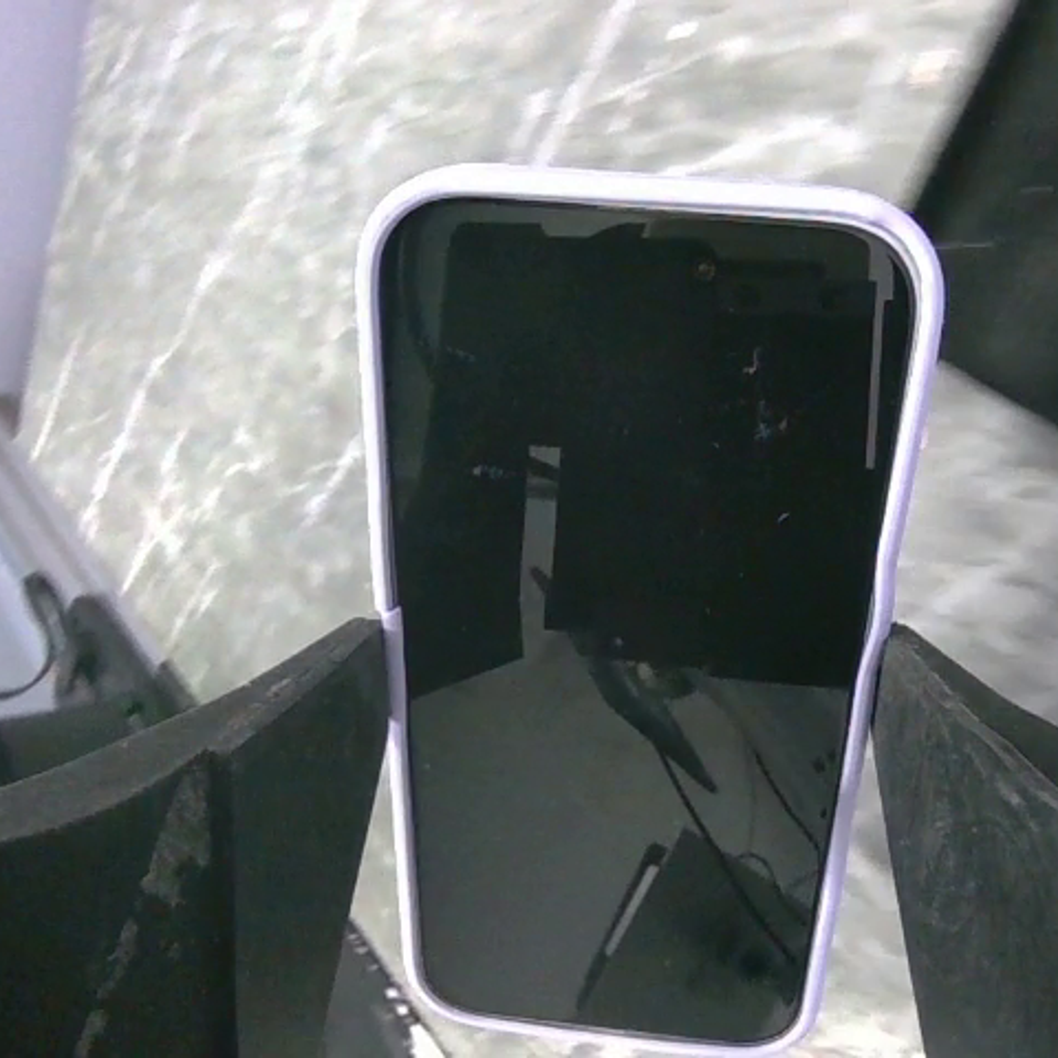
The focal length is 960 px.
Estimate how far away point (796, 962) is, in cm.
16.3
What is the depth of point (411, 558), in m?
0.138
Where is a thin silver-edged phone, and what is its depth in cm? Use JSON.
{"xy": [646, 340], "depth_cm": 12.4}
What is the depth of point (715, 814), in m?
0.151
